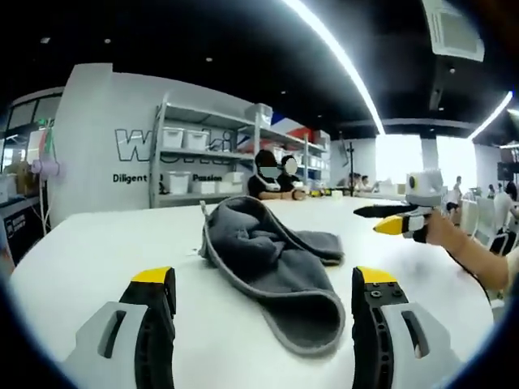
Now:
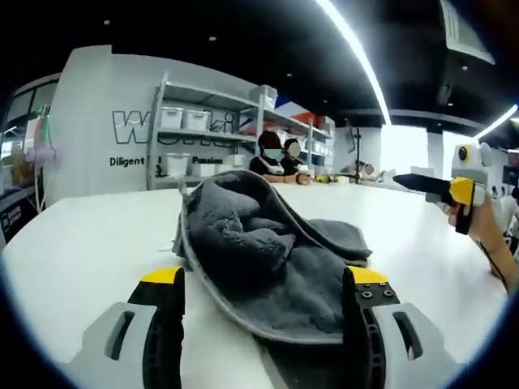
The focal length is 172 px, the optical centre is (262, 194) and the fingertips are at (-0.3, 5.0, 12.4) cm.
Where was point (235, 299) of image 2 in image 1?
[244, 279]
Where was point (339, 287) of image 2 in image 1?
[315, 276]
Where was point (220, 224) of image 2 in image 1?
[235, 234]
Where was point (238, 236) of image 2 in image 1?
[247, 241]
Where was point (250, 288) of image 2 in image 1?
[255, 275]
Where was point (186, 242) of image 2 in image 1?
[211, 246]
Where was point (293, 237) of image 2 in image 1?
[283, 243]
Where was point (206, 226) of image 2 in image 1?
[225, 235]
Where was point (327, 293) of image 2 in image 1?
[305, 277]
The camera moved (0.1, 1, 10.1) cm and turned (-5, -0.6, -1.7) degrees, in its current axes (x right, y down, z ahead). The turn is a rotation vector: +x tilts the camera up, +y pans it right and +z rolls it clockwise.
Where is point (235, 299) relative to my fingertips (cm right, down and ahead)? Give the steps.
Same point in image 1: (244, 279)
Lens distortion: large, but it mostly cancels out here
Without the rotation = (244, 279) rotated by (5, 0.6, 1.7) degrees = (244, 260)
Disparity in y = 260 - 299 = -39 px
Pixels from centre = 260 - 194 = 66 px
Depth = (focal length * move down - pixels from centre * move ahead) / disparity = (172 * 1 - 66 * 10.1) / (-39) = (172 - 666.6) / (-39) = -494.6 / (-39) = 12.7 cm
Right of the camera ~ -2.3 cm
Down from the camera ~ 9.1 cm
From the fingertips = (right, down, depth) - fingertips = (-2.3, 9.1, 12.7) - (-0.3, 5.0, 12.4) = (-2.0, 4.1, 0.3) cm
Is that point where the fingertips would close? no
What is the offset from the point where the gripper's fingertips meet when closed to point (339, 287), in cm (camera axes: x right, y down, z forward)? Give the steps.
Same point in image 1: (315, 276)
Lens distortion: too large to triangulate
Depth ~ 13.3 cm
Right of the camera ~ 7.2 cm
Down from the camera ~ 8.8 cm
From the fingertips = (right, down, depth) - fingertips = (7.2, 8.8, 13.3) - (-0.3, 5.0, 12.4) = (7.5, 3.8, 0.9) cm
Is that point where the fingertips would close? no
